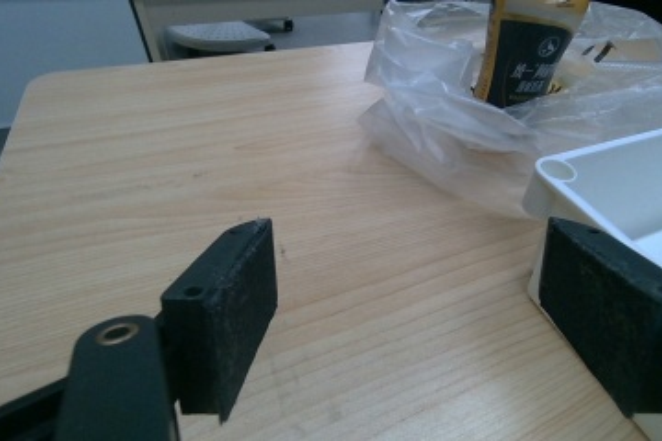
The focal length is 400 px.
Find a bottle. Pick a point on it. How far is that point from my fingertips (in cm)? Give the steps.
Where the fingertips would meet: pixel (402, 247), depth ≈ 11.4 cm
Bottle: pixel (525, 56), depth ≈ 25.5 cm
Ahead = object depth − fingertip depth = 25.5 − 11.4 = 14.1 cm
Right of the fingertips ≈ 9.1 cm
Down from the fingertips ≈ -11.3 cm
Straight-line distance = √(ahead² + right² + down²) = √(14.1² + 9.1² + (-11.3)²) = 20.2 cm
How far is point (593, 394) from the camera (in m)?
0.194
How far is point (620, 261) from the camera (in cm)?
7.7
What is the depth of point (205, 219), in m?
0.261
